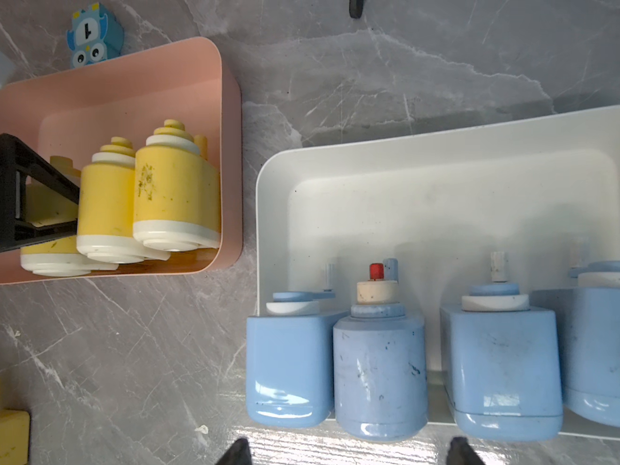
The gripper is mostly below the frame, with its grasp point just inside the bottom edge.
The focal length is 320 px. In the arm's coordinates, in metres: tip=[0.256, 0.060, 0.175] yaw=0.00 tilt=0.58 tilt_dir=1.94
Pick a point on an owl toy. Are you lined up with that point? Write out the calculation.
Owl toy: at (97, 33)
Going straight down, the gripper lands at: (384, 389)
Error right in the picture ≈ -0.301 m
Error up in the picture ≈ 0.294 m
Picture right, in the arm's axes = (cos(yaw), sin(yaw)) = (cos(0.00), sin(0.00)) = (1.000, 0.000)
Picture up, in the arm's axes = (-sin(yaw), cos(yaw)) = (0.000, 1.000)
Move = error right * picture right + error up * picture up = -0.301 * (1.000, 0.000) + 0.294 * (0.000, 1.000) = (-0.301, 0.294) m
Goal = tip + move = (0.256, 0.060) + (-0.301, 0.294) = (-0.045, 0.354) m
Distance to move = sqrt((-0.301)^2 + 0.294^2) = 0.421 m
Lined up (within 0.02 m)? 0.421 >= 0.02, so no
